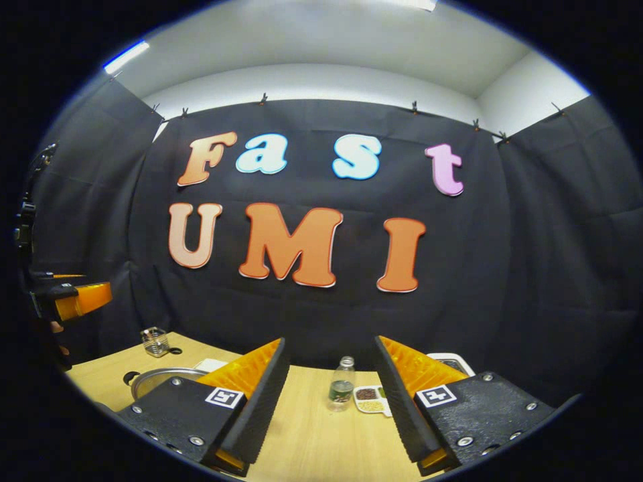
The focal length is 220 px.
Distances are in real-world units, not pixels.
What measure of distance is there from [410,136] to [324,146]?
41.7cm

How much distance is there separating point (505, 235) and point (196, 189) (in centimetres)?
147.4

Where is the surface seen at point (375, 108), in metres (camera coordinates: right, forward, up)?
(0.265, 0.882, 0.768)

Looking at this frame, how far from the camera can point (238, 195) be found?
83.1 cm

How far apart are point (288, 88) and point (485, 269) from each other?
1.599 meters

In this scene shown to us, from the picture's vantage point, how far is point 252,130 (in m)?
0.900

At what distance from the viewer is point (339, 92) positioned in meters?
1.028

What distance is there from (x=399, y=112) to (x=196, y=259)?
125.7 cm

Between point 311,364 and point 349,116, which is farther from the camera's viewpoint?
point 349,116

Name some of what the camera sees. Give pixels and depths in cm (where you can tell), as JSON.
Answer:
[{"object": "small clear glass container", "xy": [153, 341]}, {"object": "bottle", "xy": [341, 383], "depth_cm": 38.9}, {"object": "pot", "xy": [157, 379]}]

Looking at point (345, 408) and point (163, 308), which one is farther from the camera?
point (163, 308)

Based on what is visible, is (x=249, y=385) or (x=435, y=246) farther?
(x=435, y=246)

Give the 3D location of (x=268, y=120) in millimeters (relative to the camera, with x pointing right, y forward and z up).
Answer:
(-268, 904, 688)

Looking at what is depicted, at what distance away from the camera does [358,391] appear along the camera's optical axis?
523 millimetres

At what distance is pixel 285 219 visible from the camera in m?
0.790

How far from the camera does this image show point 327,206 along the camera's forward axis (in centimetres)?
79.1

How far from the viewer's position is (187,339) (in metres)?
0.725

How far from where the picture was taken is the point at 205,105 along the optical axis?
1107 mm
